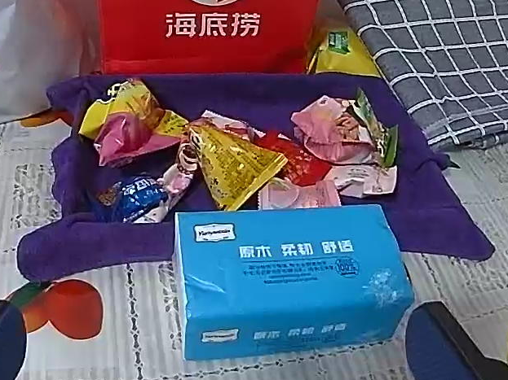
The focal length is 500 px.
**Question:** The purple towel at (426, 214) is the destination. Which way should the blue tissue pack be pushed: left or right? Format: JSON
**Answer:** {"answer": "right"}

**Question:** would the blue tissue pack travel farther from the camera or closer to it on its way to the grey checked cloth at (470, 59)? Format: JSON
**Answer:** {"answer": "farther"}

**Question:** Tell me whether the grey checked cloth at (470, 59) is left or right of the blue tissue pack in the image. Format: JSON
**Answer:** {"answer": "right"}

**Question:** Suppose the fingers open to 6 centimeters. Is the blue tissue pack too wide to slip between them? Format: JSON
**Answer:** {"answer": true}

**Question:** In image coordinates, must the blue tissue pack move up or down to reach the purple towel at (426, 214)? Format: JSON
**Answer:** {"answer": "up"}

